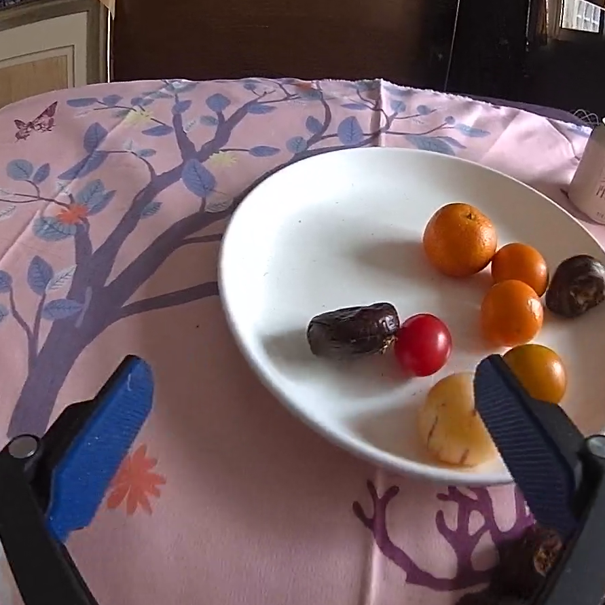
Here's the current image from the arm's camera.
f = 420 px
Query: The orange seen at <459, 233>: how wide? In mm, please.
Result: About 44 millimeters.
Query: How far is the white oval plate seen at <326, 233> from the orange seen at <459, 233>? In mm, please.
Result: About 86 millimeters.
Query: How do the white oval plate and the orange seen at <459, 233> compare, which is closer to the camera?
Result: The orange.
